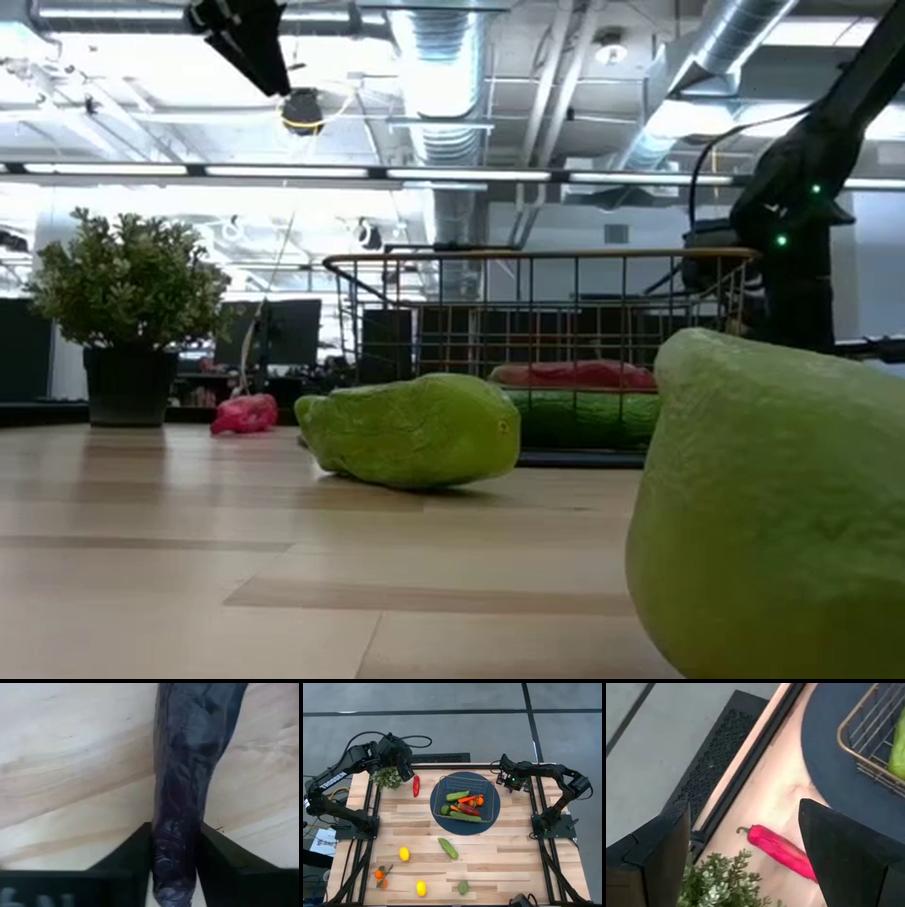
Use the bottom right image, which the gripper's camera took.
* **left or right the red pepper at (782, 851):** right
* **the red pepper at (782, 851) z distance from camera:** 38.2 cm
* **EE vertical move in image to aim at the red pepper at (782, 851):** down
